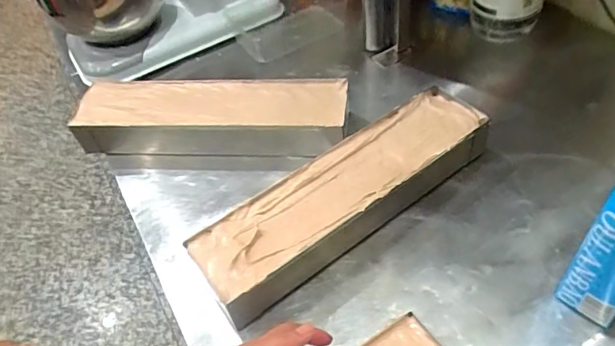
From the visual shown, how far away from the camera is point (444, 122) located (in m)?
0.667

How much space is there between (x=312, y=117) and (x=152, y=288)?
3.588 feet

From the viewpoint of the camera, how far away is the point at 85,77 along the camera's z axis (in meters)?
0.886

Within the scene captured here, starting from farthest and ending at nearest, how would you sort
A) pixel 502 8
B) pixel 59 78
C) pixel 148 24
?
1. pixel 59 78
2. pixel 148 24
3. pixel 502 8

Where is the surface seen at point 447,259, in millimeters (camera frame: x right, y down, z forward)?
(165, 102, 587)

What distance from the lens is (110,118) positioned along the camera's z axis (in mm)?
733

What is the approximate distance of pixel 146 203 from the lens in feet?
2.273

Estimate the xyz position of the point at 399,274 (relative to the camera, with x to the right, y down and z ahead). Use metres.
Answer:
(0.108, 0.118, 0.580)

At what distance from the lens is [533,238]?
1.934 feet

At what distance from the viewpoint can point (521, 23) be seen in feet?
2.799

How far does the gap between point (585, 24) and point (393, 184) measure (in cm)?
55.5

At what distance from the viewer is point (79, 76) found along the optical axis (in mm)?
901

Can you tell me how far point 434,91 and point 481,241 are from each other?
23.2 cm

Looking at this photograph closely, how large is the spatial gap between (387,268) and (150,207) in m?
0.335

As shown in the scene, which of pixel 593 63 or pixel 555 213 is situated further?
pixel 593 63

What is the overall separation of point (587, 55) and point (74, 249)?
5.242ft

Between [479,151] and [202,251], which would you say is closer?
[202,251]

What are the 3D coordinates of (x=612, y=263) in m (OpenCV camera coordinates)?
(0.281, 0.083, 0.458)

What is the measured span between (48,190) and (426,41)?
157.0 cm

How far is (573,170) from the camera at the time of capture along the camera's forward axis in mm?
665

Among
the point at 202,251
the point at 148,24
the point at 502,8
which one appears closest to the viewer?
the point at 202,251

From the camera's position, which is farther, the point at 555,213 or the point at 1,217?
the point at 1,217

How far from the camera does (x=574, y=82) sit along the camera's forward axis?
899 mm
